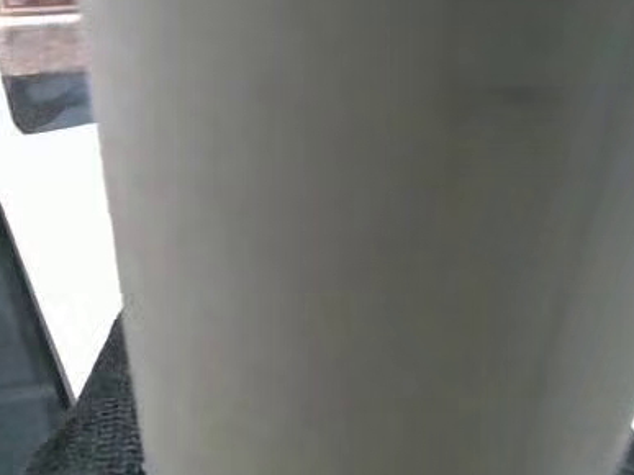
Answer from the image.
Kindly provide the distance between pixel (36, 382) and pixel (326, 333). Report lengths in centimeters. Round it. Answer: 28
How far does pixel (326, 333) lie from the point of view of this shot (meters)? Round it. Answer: 0.05
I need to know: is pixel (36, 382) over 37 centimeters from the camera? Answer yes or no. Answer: no
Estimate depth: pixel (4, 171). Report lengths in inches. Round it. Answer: 16
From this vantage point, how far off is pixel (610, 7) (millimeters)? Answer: 46
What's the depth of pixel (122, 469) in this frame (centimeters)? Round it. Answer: 6
